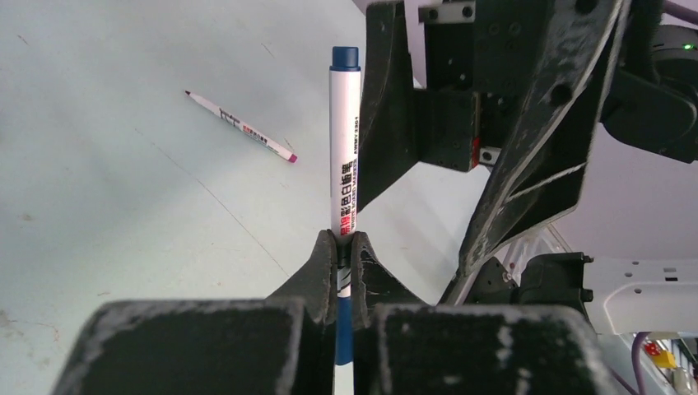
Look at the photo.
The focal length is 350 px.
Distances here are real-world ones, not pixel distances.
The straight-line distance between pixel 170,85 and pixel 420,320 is 15.8in.
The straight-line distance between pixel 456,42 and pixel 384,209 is 11.1in.
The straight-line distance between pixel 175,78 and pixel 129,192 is 5.5in.
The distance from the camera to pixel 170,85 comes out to 14.3in.
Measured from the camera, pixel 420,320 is 1.3in away.
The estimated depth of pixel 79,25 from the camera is 13.2in.
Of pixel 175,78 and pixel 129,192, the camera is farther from pixel 175,78.
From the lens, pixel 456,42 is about 7.7in away.
